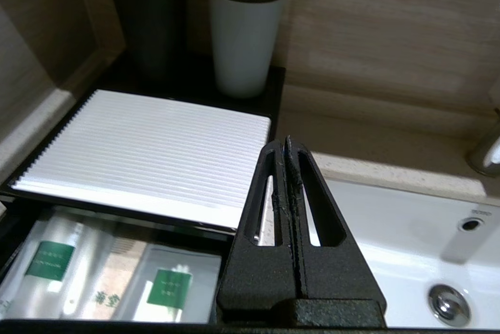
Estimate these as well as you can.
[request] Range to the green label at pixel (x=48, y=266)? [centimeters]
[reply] Looking through the camera, the green label at pixel (x=48, y=266) is about 23.1 cm away.
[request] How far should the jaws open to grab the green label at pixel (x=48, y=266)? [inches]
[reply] The green label at pixel (x=48, y=266) has a width of 1.0 in.
